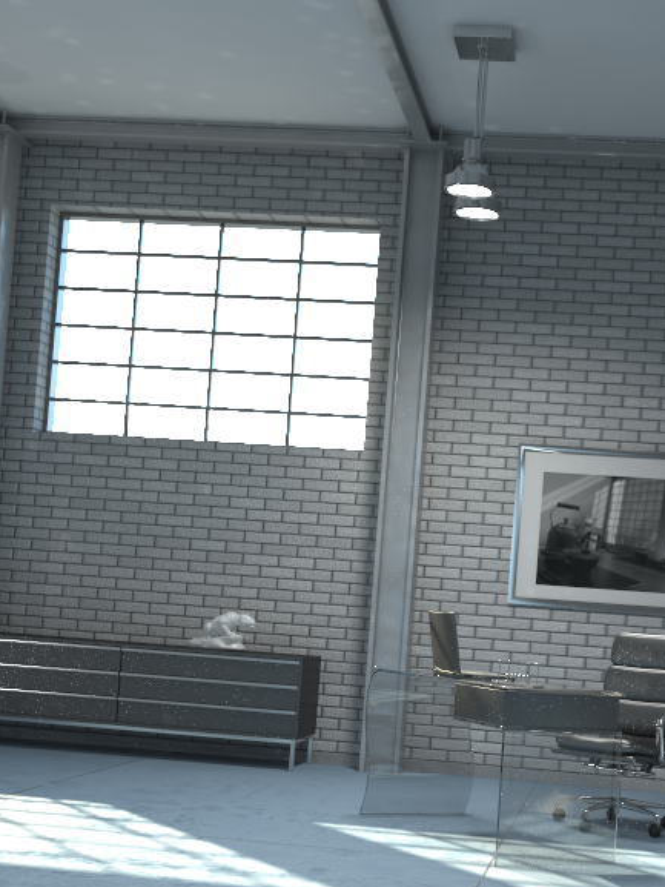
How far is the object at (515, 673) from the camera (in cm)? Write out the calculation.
Edge pixels: (490, 683), (545, 684)
Real size ≈ 22.9 cm
Apparent size = √((545 − 490)² + (684 − 683)²) = 55 px
Focal length ≈ 1360 px
Distance from the camera = focal length × real size / apparent size = 1360 × 22.9 / 55 = 566.3 cm
